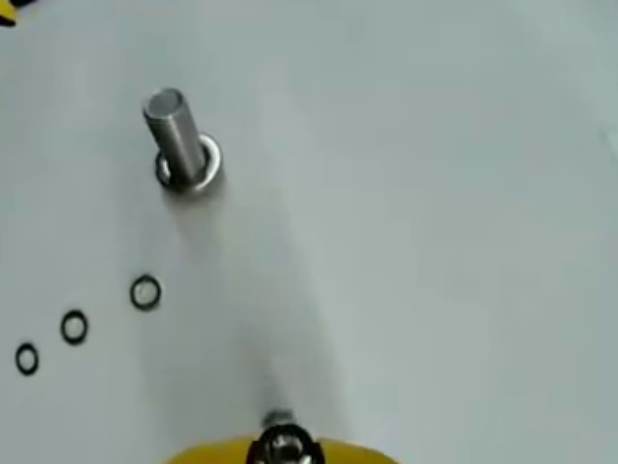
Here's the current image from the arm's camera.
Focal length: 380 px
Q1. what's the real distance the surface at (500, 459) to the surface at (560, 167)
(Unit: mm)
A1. 202

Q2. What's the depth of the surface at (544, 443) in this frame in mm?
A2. 164

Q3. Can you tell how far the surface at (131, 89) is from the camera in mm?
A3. 221

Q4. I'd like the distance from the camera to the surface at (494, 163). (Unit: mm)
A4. 223

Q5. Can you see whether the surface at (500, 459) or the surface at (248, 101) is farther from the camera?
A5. surface at (248, 101)

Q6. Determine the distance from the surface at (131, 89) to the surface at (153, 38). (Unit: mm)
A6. 55

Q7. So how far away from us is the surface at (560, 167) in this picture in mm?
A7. 232

